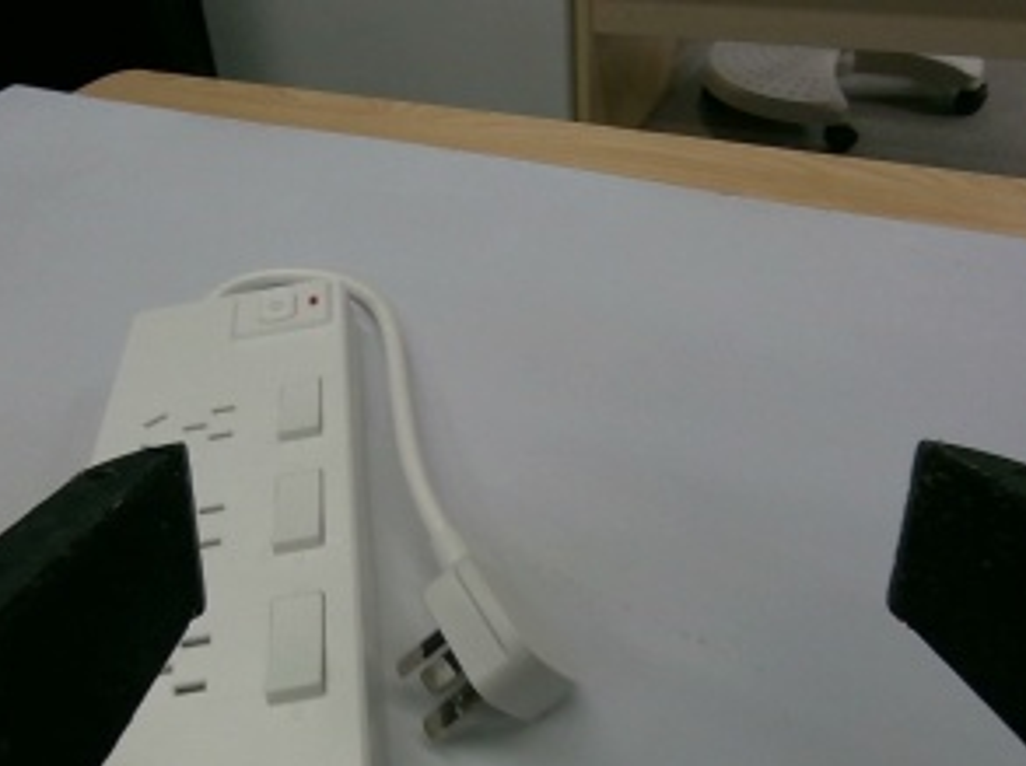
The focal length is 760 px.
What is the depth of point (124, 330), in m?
0.340
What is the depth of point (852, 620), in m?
0.204
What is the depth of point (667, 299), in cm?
31.7
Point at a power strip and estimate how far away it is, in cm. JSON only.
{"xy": [243, 760], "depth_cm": 16.9}
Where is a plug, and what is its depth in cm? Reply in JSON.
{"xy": [477, 666], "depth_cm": 17.3}
